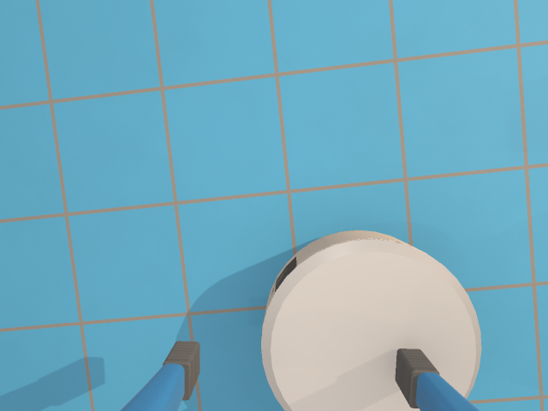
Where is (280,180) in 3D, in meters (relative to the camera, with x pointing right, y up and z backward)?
(0.003, 0.012, -0.170)

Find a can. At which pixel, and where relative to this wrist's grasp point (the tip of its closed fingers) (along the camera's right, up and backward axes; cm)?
(364, 324), offset (2.5, 1.4, 0.0)

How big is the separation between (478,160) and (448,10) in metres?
0.068

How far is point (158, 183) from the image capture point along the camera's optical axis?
0.172 metres

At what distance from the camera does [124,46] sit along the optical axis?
0.169m

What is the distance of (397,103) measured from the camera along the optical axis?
0.165m

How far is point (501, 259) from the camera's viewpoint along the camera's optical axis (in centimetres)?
16.7

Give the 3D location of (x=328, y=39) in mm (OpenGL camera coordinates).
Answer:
(25, 76, -165)

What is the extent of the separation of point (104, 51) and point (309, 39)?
0.316 feet

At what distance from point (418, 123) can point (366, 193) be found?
3.9cm

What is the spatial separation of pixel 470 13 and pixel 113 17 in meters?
0.163

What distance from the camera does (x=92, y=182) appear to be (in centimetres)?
17.4

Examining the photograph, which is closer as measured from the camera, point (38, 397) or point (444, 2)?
point (444, 2)

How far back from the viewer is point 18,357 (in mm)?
181

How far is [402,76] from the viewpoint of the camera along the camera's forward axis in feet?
0.539

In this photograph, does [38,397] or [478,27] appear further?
[38,397]

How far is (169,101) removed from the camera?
170mm
